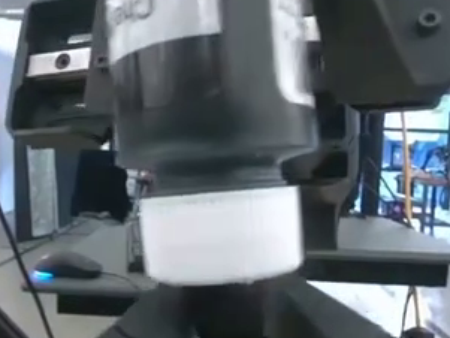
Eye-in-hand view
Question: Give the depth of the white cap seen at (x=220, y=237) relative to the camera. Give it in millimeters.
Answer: 89 millimeters.

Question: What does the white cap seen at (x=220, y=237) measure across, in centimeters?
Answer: 1.6 centimeters.

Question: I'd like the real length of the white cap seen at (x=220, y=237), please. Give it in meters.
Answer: 0.031 meters.

